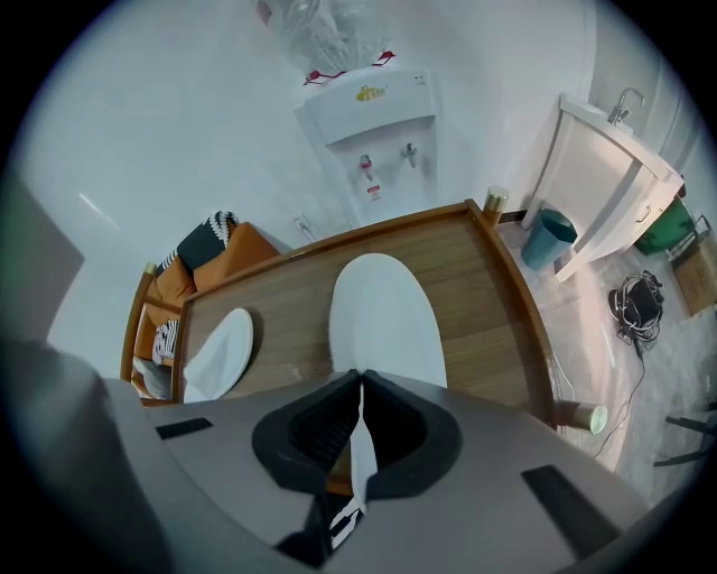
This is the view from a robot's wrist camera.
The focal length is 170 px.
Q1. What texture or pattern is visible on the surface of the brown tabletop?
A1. Wood grain

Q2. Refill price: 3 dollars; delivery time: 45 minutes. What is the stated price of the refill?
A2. The stated price of the refill is 3 dollars.

Q3. how far the surface at x=317, y=235 from the point at x=381, y=314
Give it in inches.
A3. About 33.2 inches.

Q4. In terms of distance from the camera, does the surface at x=317, y=235 exceed the point at x=381, y=314? Return a boolean.
A4. True

Q5. Depth ordering question: the surface at x=266, y=228 in front of the surface at x=224, y=382 relative to the camera? Return a boolean.
A5. False

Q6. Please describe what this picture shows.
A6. A gripper is positioned above a wooden table holding flat white oval objects, in a white-walled room with a water dispenser, an orange-cushioned seat, a sink cabinet and a bin.

Q7. At what distance from the camera does the surface at x=430, y=272 appear, in inches?
A7. About 7.0 inches.

